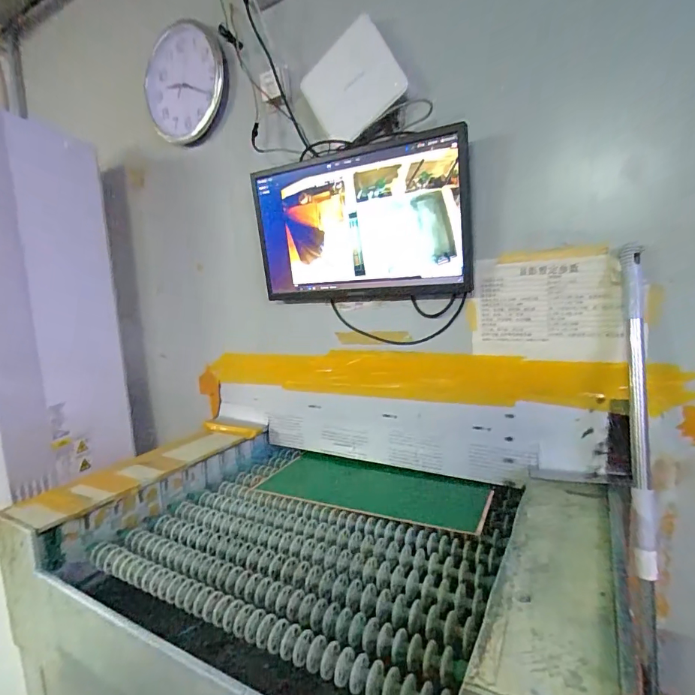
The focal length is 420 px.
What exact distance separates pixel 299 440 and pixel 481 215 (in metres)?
0.70

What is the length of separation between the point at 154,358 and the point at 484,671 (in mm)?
1131

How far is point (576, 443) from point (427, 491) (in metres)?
0.31

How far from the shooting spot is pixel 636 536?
0.66 m

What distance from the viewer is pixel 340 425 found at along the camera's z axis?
1051 millimetres

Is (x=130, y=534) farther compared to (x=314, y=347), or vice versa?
(x=314, y=347)

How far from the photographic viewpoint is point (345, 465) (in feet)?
3.38

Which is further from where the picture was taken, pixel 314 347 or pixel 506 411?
pixel 314 347

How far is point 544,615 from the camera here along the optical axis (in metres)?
0.47

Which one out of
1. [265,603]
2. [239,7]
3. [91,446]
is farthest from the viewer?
[91,446]

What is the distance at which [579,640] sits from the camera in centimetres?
43.4

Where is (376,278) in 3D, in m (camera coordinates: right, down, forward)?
(0.062, -0.146, 0.898)

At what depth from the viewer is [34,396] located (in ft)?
3.35

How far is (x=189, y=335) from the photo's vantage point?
4.029 ft

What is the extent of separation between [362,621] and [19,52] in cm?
178.3

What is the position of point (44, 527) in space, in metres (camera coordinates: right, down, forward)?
(-0.506, 0.301, 0.705)

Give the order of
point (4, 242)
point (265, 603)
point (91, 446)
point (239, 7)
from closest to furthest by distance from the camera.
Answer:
point (265, 603) → point (239, 7) → point (4, 242) → point (91, 446)

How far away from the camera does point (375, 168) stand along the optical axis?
32.32 inches

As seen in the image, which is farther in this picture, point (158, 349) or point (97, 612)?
point (158, 349)

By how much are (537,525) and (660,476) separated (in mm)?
275

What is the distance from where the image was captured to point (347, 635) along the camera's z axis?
54.0 cm

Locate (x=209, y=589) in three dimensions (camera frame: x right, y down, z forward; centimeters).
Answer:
(-20.7, 36.2, 63.1)

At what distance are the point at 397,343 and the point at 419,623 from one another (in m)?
0.54
